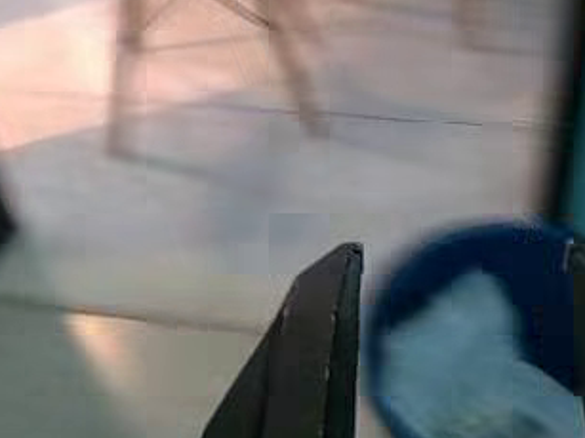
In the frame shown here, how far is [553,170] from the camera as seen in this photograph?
812mm

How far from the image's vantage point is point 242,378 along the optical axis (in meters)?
0.088

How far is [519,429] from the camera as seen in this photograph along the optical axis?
0.749 m

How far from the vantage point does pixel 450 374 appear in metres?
0.805

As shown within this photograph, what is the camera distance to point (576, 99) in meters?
0.739

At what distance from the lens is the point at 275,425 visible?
0.077 metres
